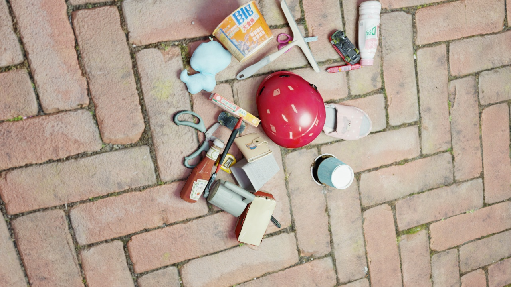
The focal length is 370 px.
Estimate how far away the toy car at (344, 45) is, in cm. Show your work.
Opposite edges: (332, 33), (357, 63)
Physical span ≈ 12.6 cm
Span in pixels = √((357 - 332)² + (63 - 33)²) = 39 px
Depth = focal length · physical span / span in pixels = 370 · 12.6 / 39 = 119.5 cm
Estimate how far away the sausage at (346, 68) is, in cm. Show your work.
Opposite edges: (325, 70), (362, 65)
Physical span ≈ 12.0 cm
Span in pixels = √((362 - 325)² + (70 - 65)²) = 37 px
Depth = focal length · physical span / span in pixels = 370 · 12.0 / 37 = 120.0 cm
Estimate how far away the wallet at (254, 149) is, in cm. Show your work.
Opposite edges: (241, 153), (266, 141)
Physical span ≈ 8.4 cm
Span in pixels = √((266 - 241)² + (153 - 141)²) = 28 px
Depth = focal length · physical span / span in pixels = 370 · 8.4 / 28 = 111.0 cm
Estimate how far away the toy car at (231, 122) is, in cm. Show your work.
Opposite edges: (218, 115), (244, 129)
Physical span ≈ 8.9 cm
Span in pixels = √((244 - 218)² + (129 - 115)²) = 30 px
Depth = focal length · physical span / span in pixels = 370 · 8.9 / 30 = 109.8 cm
